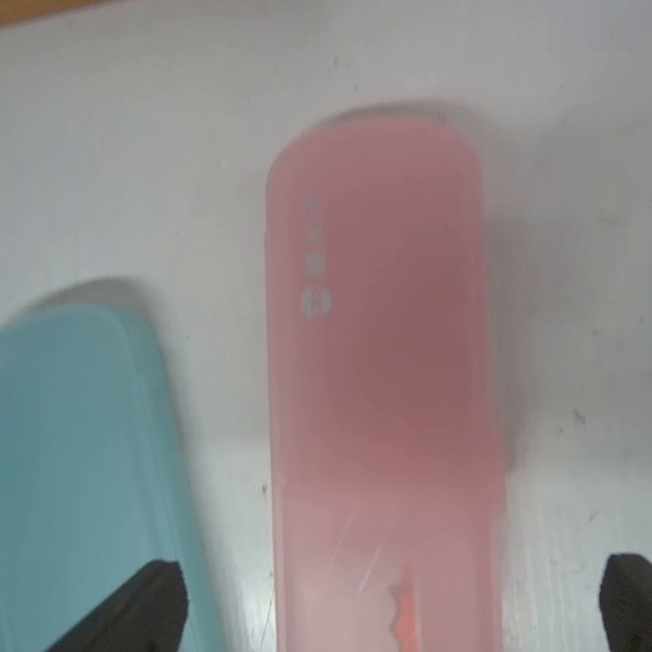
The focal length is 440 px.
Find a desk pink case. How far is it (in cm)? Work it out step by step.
Location: (378, 352)
Opposite edges: (269, 412), (492, 405)
Size in pixels = sqrt((492 - 269)**2 + (412 - 405)**2) = 223 px
True size ~ 7.8 cm
Distance from the camera = focal length * true size / size in pixels = 440 * 7.8 / 223 = 15.4 cm
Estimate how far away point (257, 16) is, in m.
0.17
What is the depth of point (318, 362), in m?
0.16
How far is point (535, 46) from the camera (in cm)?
15.2
